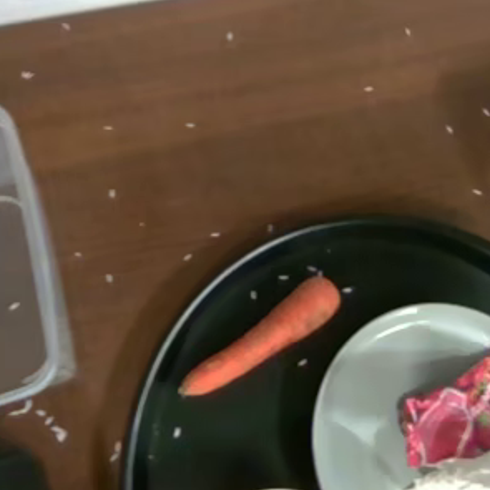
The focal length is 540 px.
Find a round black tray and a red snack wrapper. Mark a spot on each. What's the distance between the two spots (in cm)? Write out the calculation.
Round black tray: at (216, 445), depth ≈ 36.9 cm
Red snack wrapper: at (449, 416), depth ≈ 35.4 cm
Offset in the image plane ≈ 15.6 cm
Depth offset = 36.9 - 35.4 = 1.5 cm
Total distance = √(offset in the image plane² + depth offset²) = √(15.6² + 1.5²) = 15.7 cm
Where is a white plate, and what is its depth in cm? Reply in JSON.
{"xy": [419, 346], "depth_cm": 39.6}
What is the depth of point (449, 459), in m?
0.337
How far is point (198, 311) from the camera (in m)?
0.391
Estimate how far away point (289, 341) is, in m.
0.377
